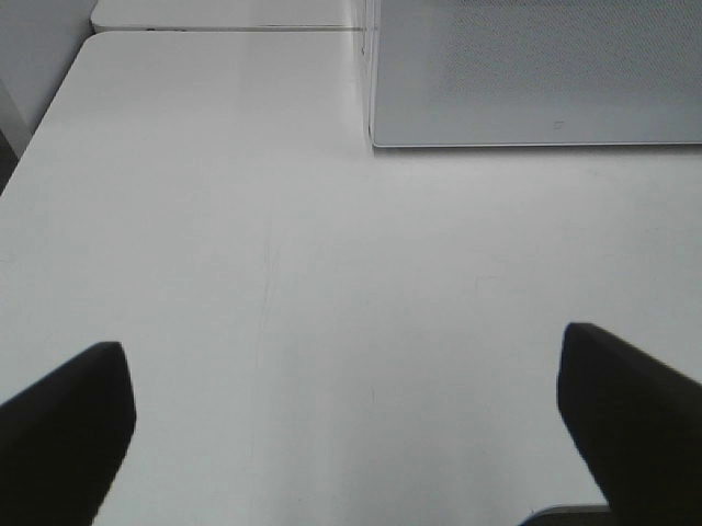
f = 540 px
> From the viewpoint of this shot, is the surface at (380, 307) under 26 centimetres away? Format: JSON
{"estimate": false}
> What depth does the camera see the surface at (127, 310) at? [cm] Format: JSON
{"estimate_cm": 41.6}
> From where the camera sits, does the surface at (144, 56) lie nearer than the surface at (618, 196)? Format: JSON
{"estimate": false}
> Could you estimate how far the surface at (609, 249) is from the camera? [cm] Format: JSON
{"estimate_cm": 45.7}
